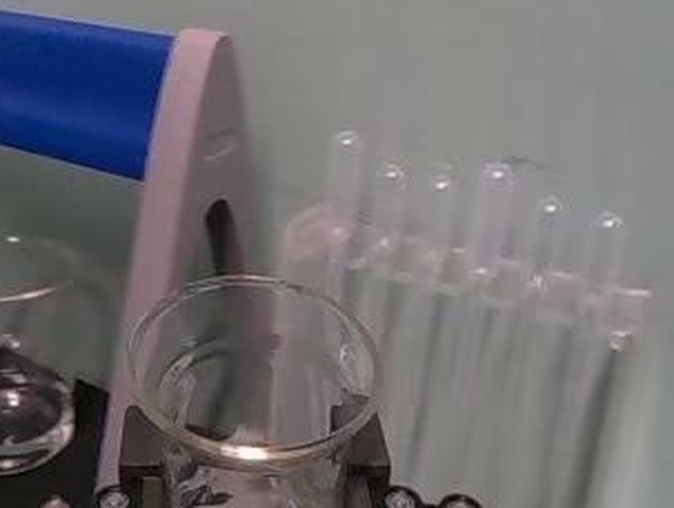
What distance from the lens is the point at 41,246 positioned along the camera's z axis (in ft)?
1.755

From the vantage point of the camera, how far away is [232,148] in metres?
0.416

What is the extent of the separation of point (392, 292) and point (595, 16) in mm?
171

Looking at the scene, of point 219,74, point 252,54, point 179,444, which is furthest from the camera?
point 252,54

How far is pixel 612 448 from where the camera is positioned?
46.3 cm

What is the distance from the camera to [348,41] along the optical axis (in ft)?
1.477

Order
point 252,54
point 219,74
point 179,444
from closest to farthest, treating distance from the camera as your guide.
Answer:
1. point 179,444
2. point 219,74
3. point 252,54

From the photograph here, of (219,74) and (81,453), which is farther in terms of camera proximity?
(81,453)

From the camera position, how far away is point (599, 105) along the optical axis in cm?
40.9

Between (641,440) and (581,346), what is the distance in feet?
0.181

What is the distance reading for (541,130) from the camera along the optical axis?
1.390 feet

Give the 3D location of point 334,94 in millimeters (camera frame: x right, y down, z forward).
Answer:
(-2, -85, 465)

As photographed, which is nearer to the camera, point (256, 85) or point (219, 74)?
point (219, 74)

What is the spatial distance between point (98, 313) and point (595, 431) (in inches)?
12.65

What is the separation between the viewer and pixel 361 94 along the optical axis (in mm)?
457

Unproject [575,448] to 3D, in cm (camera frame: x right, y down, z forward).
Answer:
(11.6, 9.5, 46.7)

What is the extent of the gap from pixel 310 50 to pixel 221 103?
8.5 centimetres

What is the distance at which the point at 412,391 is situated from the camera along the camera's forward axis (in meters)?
0.492

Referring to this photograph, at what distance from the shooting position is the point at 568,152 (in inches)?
16.63

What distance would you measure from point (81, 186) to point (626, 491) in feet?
1.178

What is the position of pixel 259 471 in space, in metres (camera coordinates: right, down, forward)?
(-0.013, 0.035, 0.146)

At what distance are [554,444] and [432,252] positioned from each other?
0.429ft
